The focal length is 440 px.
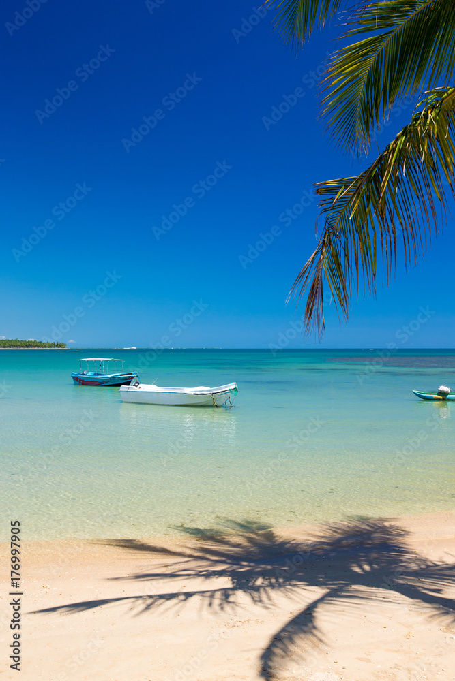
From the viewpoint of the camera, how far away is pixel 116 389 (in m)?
37.0

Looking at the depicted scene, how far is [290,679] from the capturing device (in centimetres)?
325

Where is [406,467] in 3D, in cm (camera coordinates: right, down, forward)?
(487, 345, 1205)

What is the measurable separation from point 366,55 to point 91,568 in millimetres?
6582

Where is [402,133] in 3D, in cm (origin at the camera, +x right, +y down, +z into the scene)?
(135, -160, 343)

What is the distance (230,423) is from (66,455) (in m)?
8.10

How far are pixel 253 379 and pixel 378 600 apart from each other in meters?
40.5

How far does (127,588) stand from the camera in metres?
5.25

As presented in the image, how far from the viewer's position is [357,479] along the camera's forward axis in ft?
35.8

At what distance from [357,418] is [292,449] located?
778 cm

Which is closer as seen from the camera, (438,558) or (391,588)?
(391,588)

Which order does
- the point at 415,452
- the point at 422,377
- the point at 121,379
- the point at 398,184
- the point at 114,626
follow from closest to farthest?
1. the point at 398,184
2. the point at 114,626
3. the point at 415,452
4. the point at 121,379
5. the point at 422,377

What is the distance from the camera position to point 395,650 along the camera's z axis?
3625 millimetres

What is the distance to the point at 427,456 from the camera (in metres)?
13.4

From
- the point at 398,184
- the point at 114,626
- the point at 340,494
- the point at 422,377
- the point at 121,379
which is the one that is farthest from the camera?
the point at 422,377

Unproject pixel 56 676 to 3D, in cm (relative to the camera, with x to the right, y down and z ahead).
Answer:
(-134, 265, 350)

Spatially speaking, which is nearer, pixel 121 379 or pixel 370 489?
pixel 370 489

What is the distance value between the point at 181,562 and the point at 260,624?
2.17 meters

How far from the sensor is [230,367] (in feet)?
232

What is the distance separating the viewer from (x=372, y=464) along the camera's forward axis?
12.5 metres

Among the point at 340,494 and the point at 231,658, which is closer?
the point at 231,658

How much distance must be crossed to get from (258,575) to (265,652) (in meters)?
1.87

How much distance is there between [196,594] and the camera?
4875 millimetres
